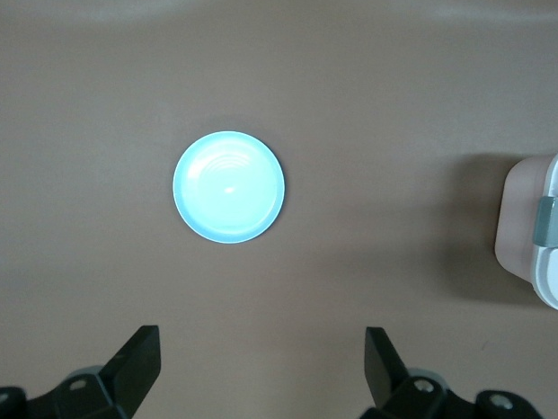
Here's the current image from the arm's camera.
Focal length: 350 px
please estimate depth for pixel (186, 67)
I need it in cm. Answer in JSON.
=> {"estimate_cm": 58.4}
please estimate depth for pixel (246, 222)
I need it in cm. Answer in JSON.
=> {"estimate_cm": 59.6}
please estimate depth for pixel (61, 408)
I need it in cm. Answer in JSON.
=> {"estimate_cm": 9.5}
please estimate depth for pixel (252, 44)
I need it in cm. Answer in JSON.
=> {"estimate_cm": 57.7}
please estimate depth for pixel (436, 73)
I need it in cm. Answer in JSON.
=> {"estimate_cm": 57.1}
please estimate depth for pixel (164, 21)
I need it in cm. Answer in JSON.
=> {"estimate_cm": 57.9}
